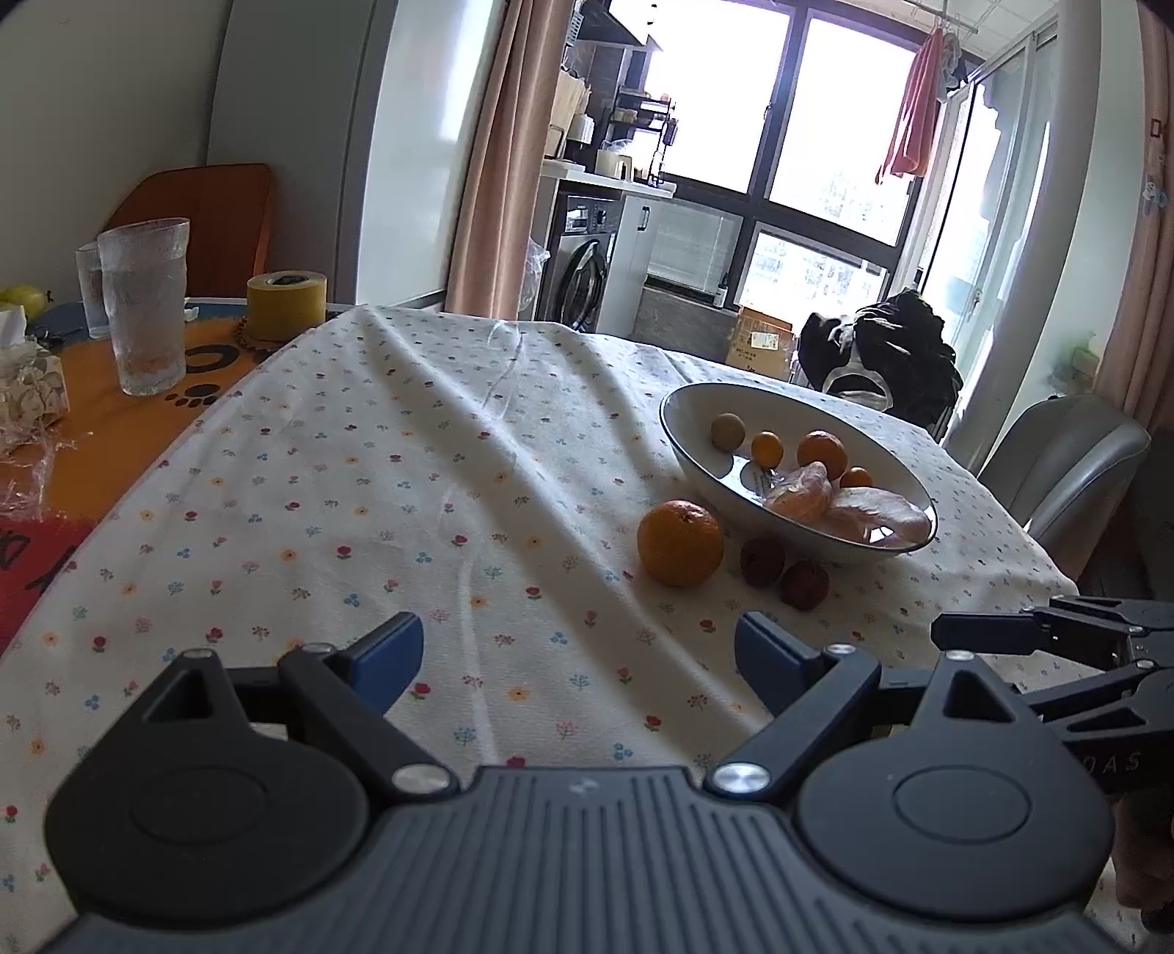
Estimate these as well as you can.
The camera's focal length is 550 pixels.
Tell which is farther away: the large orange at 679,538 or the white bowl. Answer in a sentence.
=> It would be the white bowl.
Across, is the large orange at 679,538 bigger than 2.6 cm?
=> Yes
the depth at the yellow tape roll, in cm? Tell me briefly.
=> 42.1 cm.
